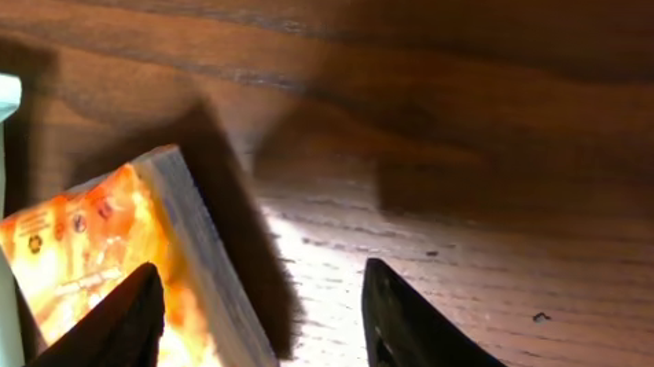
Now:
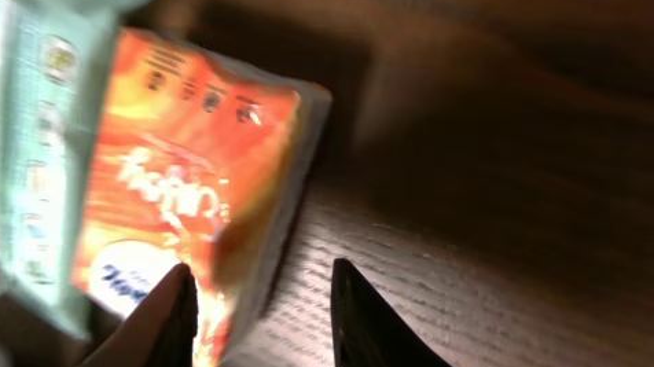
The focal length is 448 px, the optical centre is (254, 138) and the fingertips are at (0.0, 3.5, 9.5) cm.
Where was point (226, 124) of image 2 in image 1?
[97, 229]
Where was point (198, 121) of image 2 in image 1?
[80, 245]
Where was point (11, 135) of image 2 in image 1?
out of view
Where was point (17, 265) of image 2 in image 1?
out of view
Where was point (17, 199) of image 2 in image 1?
out of view
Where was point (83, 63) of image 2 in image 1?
out of view
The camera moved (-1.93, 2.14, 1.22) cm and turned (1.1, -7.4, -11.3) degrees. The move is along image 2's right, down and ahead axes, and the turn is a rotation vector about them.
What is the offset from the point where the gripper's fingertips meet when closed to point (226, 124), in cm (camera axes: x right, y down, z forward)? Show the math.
Match in image 1: (97, 229)
Lens distortion: small
With the camera's turn undone = (97, 229) rotated by (-1.1, 7.4, 11.3) degrees = (144, 208)
Shift in y = 208 - 124 = 84 px
Pixels from centre = 208 - 138 = 70 px
Depth = (focal length * move down - pixels from centre * move ahead) / shift = (448 * 2.14 - 70 * 1.22) / 84 = (958.72 - 85.4) / 84 = 873.32 / 84 = 10.4 cm
Right of the camera = (x - centre x) * depth / focal length = (226 - 254) * 10.4 / 448 = -0.7 cm
Down from the camera = (y - centre y) * depth / focal length = (124 - 138) * 10.4 / 448 = -0.3 cm
Offset = (right, down, depth) - fingertips = (-0.7, -0.3, 10.4) - (0.0, 3.5, 9.5) = (-0.7, -3.8, 0.9) cm
Between the fingers? no
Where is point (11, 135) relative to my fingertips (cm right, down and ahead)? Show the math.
Match in image 1: out of view, so can't triangulate
Estimated depth: about 13.9 cm
Right of the camera = (x - centre x) * depth / focal length = (11 - 254) * 13.9 / 448 = -7.5 cm
Down from the camera = (y - centre y) * depth / focal length = (135 - 138) * 13.9 / 448 = -0.1 cm
Offset = (right, down, depth) - fingertips = (-7.5, -0.1, 13.9) - (0.0, 3.5, 9.5) = (-7.5, -3.6, 4.4) cm
Between the fingers? no
